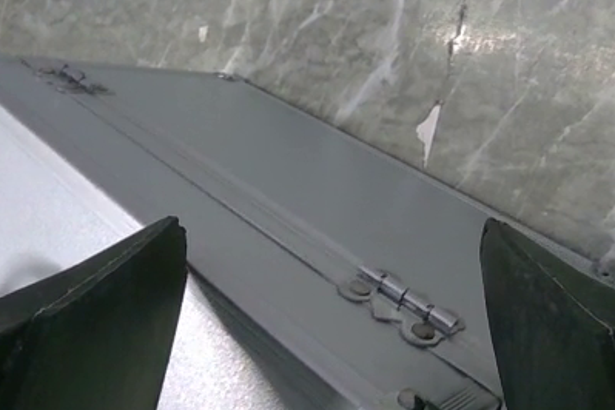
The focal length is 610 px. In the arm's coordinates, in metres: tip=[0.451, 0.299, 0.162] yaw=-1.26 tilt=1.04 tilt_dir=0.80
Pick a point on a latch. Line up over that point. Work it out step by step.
Latch: pixel (424, 322)
Spot straight below the gripper: (547, 199)
Gap right in the image ≈ 0.014 m (measured in the arm's xy plane; from this camera angle, the point appears left of the landing spot)
Gap up in the image ≈ -0.024 m
Image right, in the arm's axes = (cos(yaw), sin(yaw)) = (cos(-1.26), sin(-1.26)) = (0.306, -0.952)
Image up, in the arm's axes = (-sin(yaw), cos(yaw)) = (0.952, 0.306)
Move = gap right × image right + gap up × image up = 0.014 × (0.306, -0.952) + (-0.024) × (0.952, 0.306) = (-0.019, -0.021) m
New position = tip + move = (0.451, 0.299) + (-0.019, -0.021) = (0.432, 0.278) m
Length of the move = √((-0.019)² + (-0.021)²) = 0.028 m
Lined up before moving (within 0.02 m)? 0.028 ≥ 0.02, so no
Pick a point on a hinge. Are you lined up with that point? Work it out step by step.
Hinge: pixel (68, 79)
Spot straight below the gripper: (547, 199)
Gap right in the image ≈ -0.152 m
Gap up in the image ≈ 0.050 m
Image right, in the arm's axes = (cos(yaw), sin(yaw)) = (cos(-1.26), sin(-1.26)) = (0.306, -0.952)
Image up, in the arm's axes = (-sin(yaw), cos(yaw)) = (0.952, 0.306)
Move = gap right × image right + gap up × image up = -0.152 × (0.306, -0.952) + 0.050 × (0.952, 0.306) = (0.001, 0.160) m
New position = tip + move = (0.451, 0.299) + (0.001, 0.160) = (0.452, 0.459) m
Length of the move = √(0.001² + 0.160²) = 0.160 m
Lined up (within 0.02 m)? 0.160 ≥ 0.02, so no
